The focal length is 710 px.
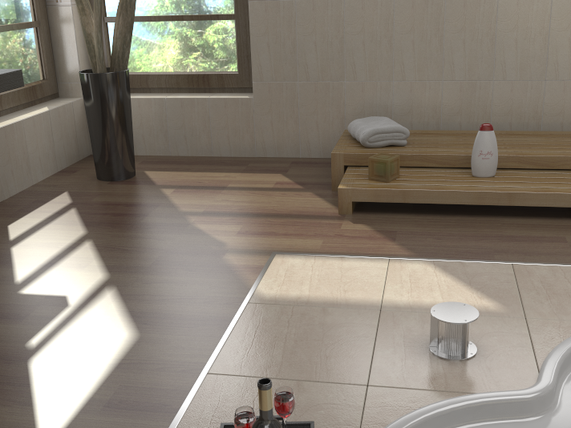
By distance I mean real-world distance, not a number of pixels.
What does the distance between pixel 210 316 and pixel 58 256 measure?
3.22 ft

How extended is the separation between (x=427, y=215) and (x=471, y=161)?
378 mm

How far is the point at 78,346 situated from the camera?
2.37 metres

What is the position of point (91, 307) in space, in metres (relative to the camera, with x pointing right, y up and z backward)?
(-0.72, -0.35, -2.66)

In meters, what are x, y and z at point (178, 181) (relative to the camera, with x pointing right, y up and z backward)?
(-0.64, 0.19, -4.28)

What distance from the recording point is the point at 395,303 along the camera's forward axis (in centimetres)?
259

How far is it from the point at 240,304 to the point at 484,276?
3.17 ft

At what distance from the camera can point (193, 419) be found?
6.42ft

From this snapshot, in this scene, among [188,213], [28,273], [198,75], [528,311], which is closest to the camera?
[528,311]

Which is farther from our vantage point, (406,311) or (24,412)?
(406,311)

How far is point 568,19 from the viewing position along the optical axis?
413 centimetres

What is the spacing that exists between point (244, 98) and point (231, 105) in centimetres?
10

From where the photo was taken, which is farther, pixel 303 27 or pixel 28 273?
pixel 303 27

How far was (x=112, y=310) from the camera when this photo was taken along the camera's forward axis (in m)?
2.63

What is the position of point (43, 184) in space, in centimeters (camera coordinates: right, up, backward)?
(-146, 18, -431)

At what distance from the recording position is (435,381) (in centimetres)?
209

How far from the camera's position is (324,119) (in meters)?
4.61

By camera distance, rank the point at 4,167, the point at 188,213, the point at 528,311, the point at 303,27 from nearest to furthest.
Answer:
the point at 528,311 → the point at 188,213 → the point at 4,167 → the point at 303,27

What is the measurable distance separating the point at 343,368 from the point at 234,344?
39 centimetres

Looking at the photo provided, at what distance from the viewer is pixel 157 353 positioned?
7.57ft

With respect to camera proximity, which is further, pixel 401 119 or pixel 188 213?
pixel 401 119

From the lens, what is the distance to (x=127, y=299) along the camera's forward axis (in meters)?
2.71

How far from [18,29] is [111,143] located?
0.97 metres
